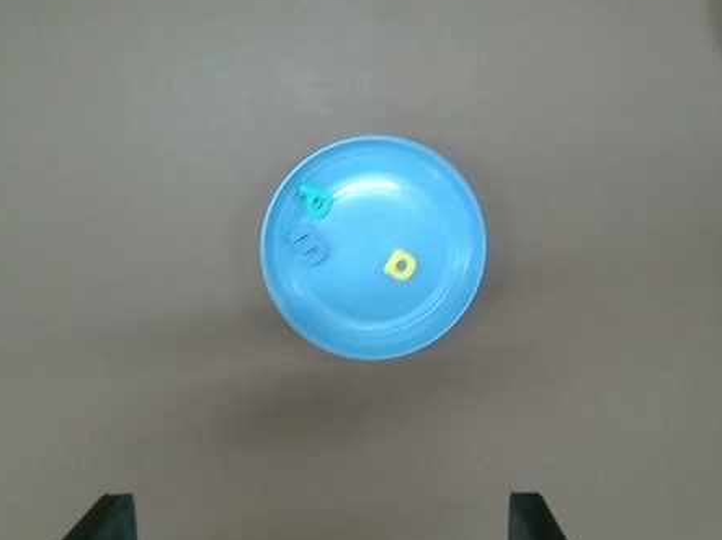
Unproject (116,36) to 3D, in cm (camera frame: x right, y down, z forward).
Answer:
(-20.9, -20.0, 54.0)

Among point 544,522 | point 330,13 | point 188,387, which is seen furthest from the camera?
point 188,387

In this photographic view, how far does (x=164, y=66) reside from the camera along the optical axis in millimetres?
546

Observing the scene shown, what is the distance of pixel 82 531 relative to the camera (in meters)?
0.13

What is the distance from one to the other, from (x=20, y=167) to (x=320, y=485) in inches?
15.61

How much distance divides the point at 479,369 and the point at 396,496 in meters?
0.15

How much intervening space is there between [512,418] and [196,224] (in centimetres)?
34.8

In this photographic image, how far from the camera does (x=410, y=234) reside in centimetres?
57.3

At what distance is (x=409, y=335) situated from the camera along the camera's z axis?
576mm

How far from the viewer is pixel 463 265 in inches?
22.53

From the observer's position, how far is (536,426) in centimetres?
61.1

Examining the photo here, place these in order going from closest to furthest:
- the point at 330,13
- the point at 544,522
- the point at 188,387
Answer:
1. the point at 544,522
2. the point at 330,13
3. the point at 188,387

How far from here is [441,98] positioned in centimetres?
56.4

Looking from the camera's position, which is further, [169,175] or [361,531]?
[361,531]

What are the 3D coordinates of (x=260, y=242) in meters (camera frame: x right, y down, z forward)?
(-0.090, -0.025, 0.570)

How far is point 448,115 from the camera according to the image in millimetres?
567

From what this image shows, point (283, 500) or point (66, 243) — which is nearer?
point (66, 243)

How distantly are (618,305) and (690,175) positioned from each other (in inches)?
5.48

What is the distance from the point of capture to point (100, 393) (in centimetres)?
58.0

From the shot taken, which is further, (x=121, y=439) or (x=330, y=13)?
(x=121, y=439)

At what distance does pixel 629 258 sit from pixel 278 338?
339mm

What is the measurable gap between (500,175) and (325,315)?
0.670 ft

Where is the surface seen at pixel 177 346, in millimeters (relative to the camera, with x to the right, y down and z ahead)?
(-168, 70, 579)
